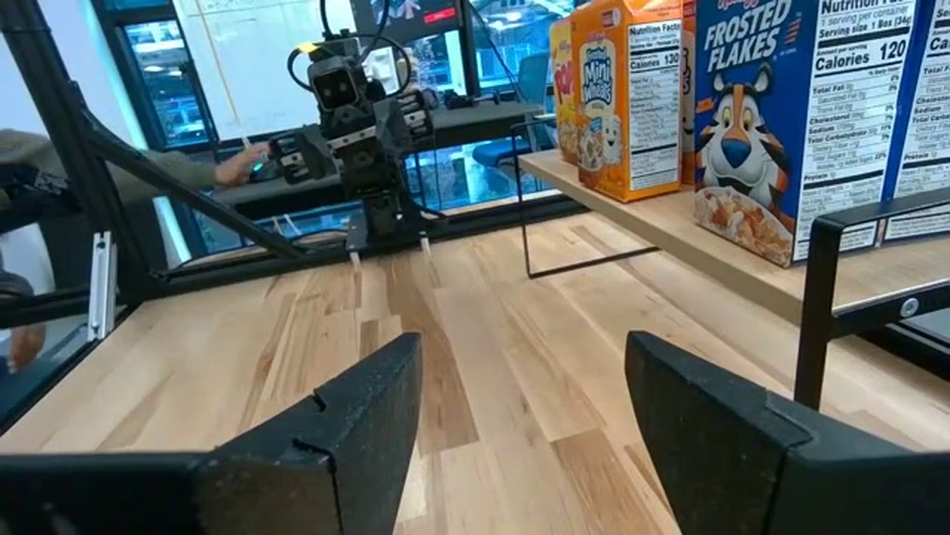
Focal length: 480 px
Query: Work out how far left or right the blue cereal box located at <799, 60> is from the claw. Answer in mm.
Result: 103mm to the right
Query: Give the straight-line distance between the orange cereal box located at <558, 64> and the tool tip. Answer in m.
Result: ~0.382m
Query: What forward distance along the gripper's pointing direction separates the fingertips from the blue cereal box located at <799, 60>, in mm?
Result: ~92mm
